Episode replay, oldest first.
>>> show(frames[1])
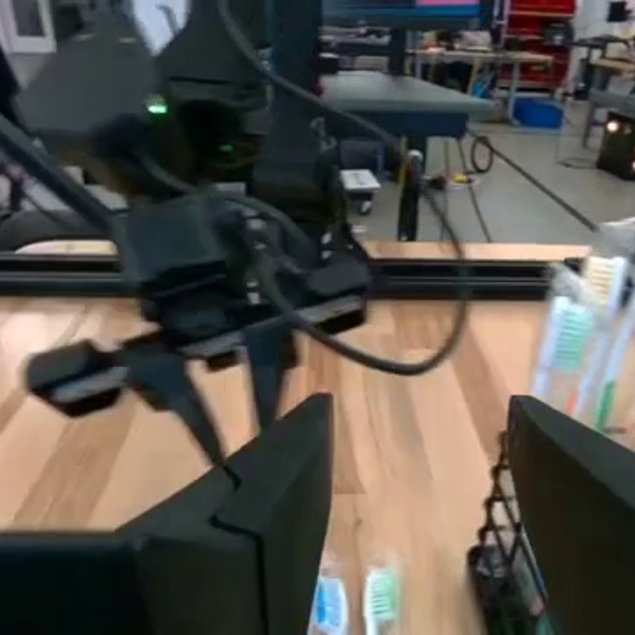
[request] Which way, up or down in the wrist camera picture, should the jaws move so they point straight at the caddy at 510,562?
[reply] Down
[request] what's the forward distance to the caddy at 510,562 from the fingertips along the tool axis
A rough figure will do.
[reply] About 5 inches
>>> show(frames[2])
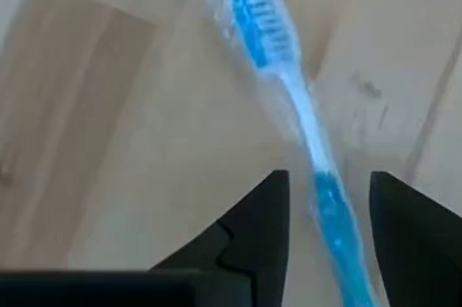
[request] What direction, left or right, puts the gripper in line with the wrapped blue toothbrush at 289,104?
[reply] Left
